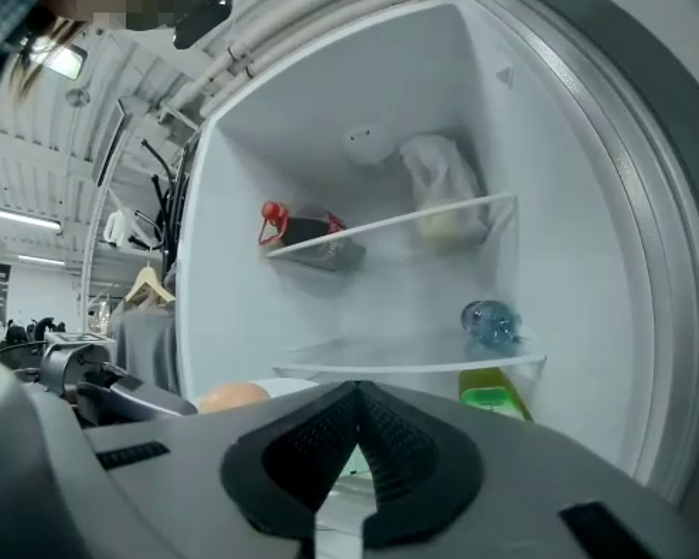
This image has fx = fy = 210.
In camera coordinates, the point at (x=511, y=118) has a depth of 16.5 cm.
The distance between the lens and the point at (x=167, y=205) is 106.6 cm.
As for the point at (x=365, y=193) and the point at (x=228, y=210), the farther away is the point at (x=365, y=193).
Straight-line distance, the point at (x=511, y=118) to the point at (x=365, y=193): 39.4 cm.
